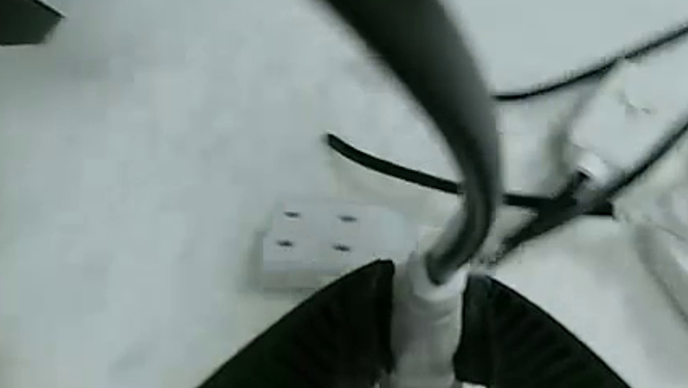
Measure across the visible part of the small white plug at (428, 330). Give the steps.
Real size ≈ 1.2 cm
Opposite edges: (391, 325), (458, 334)
Apparent size = √((458 − 391)² + (334 − 325)²) = 68 px
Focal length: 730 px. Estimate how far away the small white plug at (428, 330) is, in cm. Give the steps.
Depth = focal length × real size ÷ apparent size = 730 × 1.2 ÷ 68 = 12.9 cm
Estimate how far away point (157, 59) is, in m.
0.358
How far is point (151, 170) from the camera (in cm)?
31.7
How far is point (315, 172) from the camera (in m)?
0.306
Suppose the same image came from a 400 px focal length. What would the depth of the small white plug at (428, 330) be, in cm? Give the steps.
Depth = focal length × real size ÷ apparent size = 400 × 1.2 ÷ 68 = 7.1 cm
